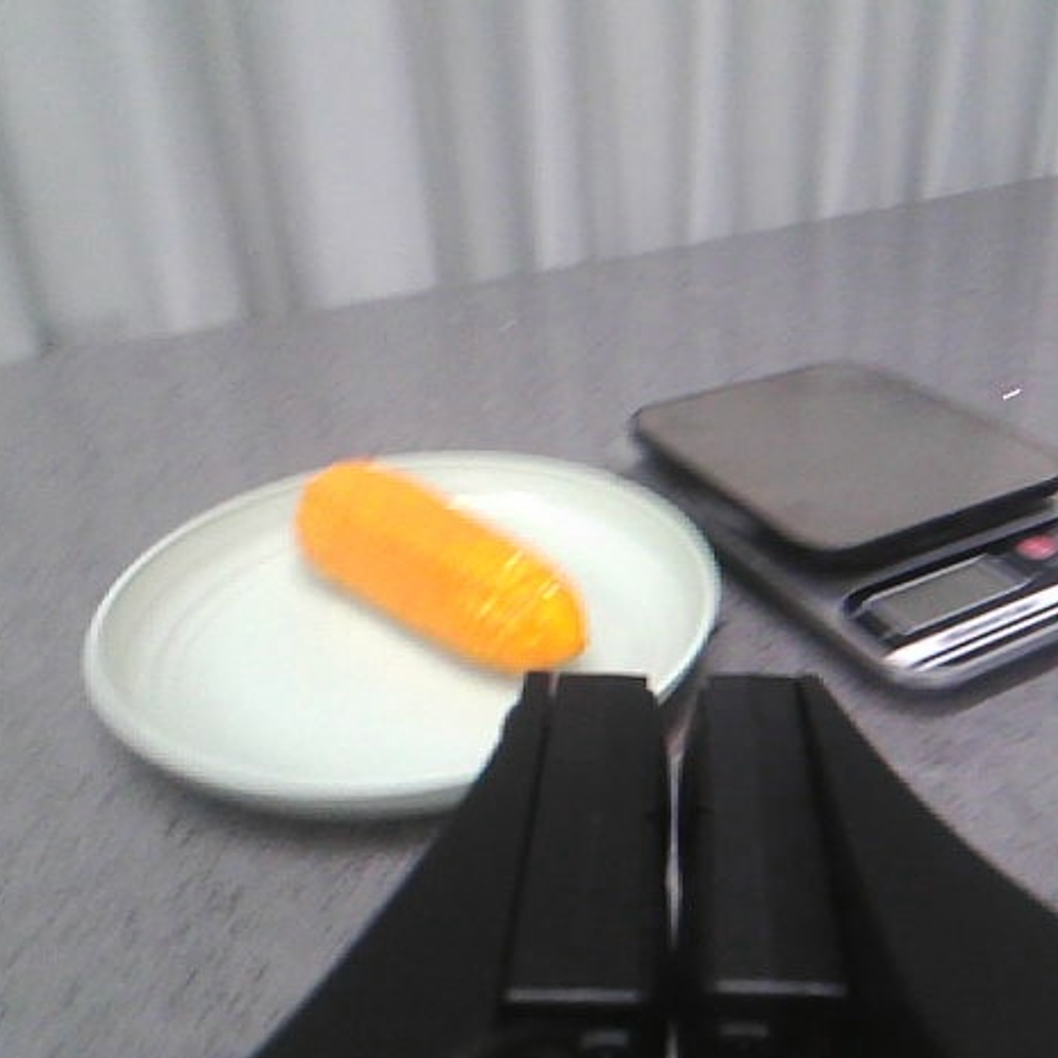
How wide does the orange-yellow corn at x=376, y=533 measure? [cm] I'd estimate 4.2 cm.
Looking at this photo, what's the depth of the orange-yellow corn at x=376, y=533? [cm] 38.0 cm or so.
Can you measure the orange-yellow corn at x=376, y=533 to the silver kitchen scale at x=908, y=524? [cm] Around 18.8 cm.
